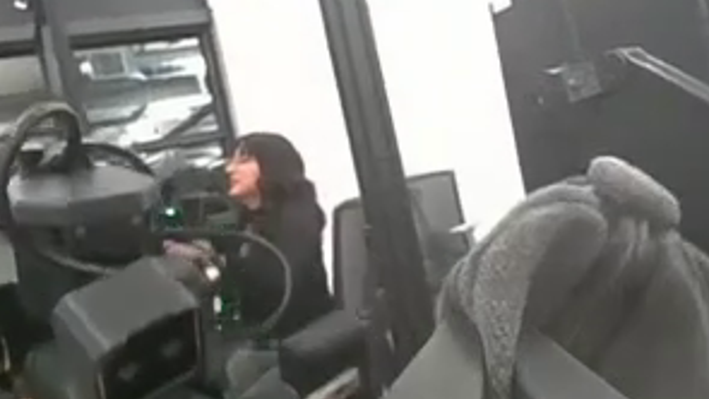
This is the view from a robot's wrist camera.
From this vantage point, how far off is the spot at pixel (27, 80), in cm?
440.5 centimetres

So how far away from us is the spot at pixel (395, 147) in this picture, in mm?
719 millimetres

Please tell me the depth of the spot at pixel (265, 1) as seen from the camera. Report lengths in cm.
463.2 centimetres

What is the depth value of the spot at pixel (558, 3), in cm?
271.1 centimetres

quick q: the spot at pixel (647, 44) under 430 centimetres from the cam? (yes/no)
yes

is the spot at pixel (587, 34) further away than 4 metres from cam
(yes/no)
no

